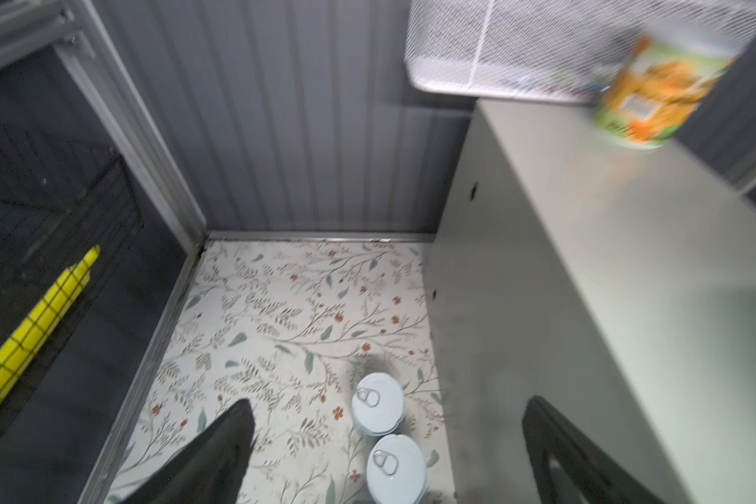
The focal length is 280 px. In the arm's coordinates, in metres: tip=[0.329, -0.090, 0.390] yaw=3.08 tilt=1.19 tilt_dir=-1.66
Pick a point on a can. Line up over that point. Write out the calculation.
Can: at (681, 58)
Where the gripper would land: (365, 493)
Offset right in the image: about 0.246 m
Offset up in the image: about 0.246 m
Image right, in the arm's axes = (cos(yaw), sin(yaw)) = (cos(3.08), sin(3.08)) = (-0.998, 0.062)
Image up, in the arm's axes = (-sin(yaw), cos(yaw)) = (-0.062, -0.998)
Move = offset right * image right + offset up * image up = 0.246 * (-0.998, 0.062) + 0.246 * (-0.062, -0.998) = (-0.261, -0.230) m
Goal = tip + move = (0.329, -0.090) + (-0.261, -0.230) = (0.068, -0.320) m
Distance to move = sqrt((-0.261)^2 + (-0.230)^2) = 0.348 m
Lined up already (within 0.02 m)? 0.348 >= 0.02, so no
